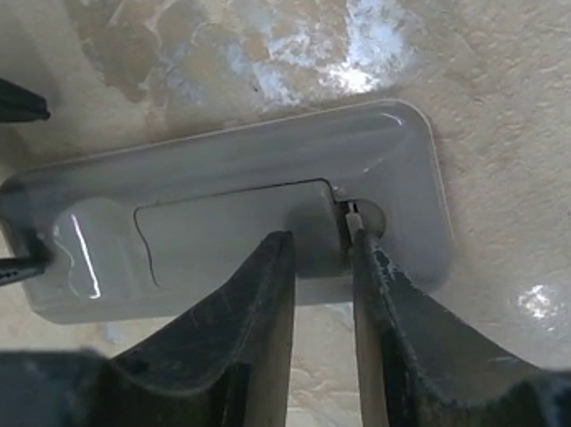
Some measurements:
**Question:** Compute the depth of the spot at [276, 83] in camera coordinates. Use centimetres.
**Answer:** The spot at [276, 83] lies at roughly 17 centimetres from the camera.

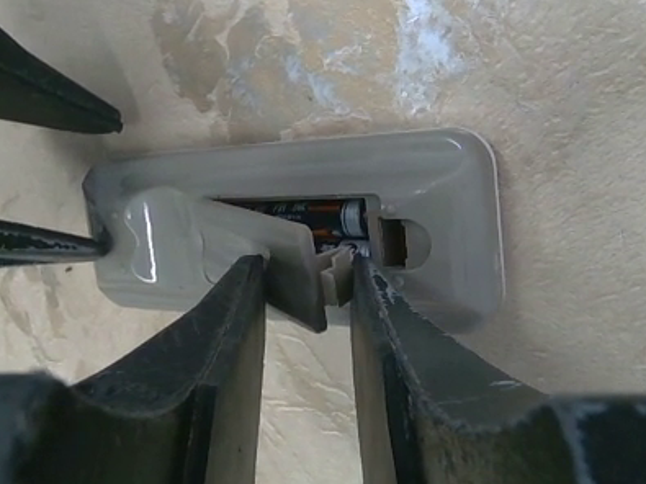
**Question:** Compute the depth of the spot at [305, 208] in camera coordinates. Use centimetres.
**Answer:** The spot at [305, 208] lies at roughly 17 centimetres from the camera.

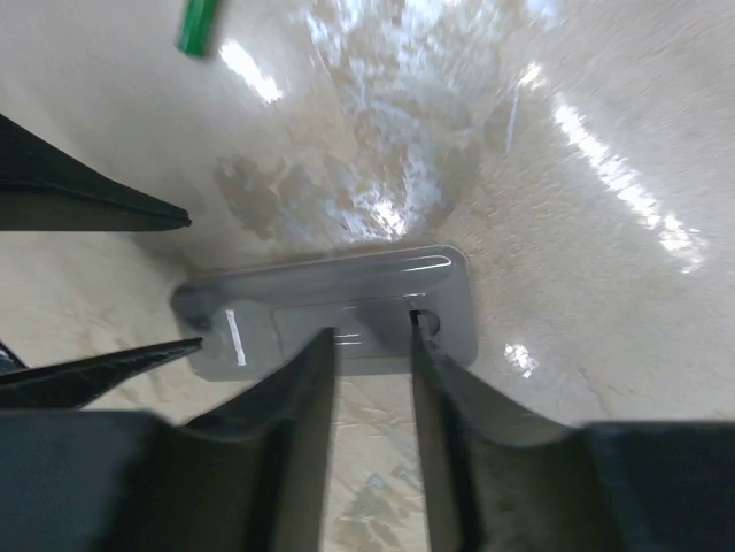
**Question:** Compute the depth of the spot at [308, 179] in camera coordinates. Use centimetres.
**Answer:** The spot at [308, 179] lies at roughly 18 centimetres from the camera.

